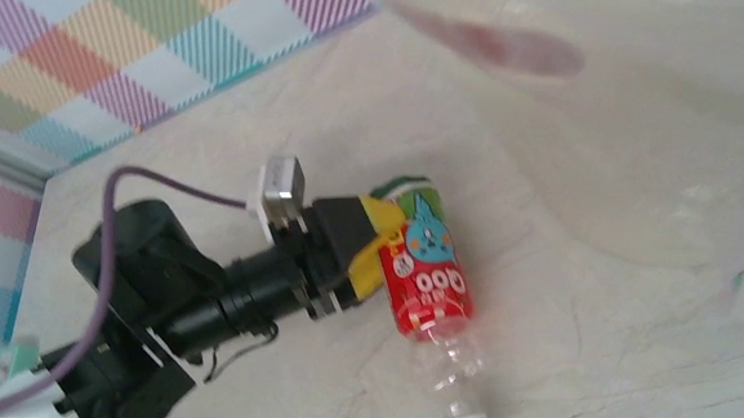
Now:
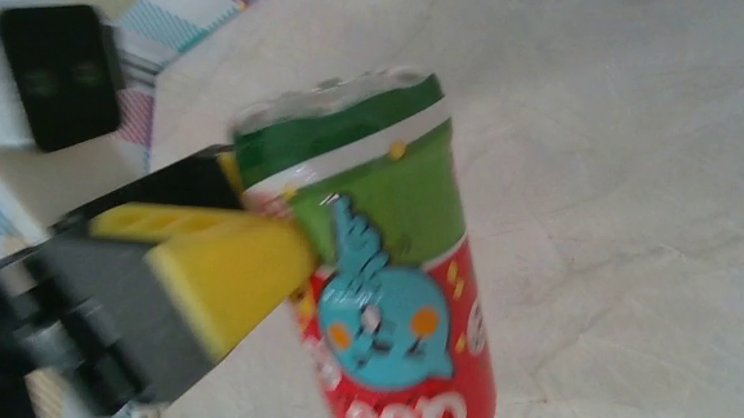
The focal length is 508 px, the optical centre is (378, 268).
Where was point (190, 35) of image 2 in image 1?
[85, 150]
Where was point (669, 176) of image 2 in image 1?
hidden
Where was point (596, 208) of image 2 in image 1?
hidden
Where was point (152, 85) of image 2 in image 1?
[40, 189]
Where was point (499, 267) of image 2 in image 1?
hidden
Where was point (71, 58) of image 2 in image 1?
moved
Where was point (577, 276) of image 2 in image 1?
[380, 304]
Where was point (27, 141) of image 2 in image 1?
moved
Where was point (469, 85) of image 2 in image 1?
[312, 188]
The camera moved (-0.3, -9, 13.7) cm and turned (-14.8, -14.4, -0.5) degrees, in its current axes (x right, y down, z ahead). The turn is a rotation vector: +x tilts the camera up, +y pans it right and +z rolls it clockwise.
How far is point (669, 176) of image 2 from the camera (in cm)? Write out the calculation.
Match in image 1: hidden, so can't triangulate
Depth ≈ 27.5 cm
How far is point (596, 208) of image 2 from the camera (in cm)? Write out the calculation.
Match in image 1: hidden, so can't triangulate
Depth ≈ 30.1 cm
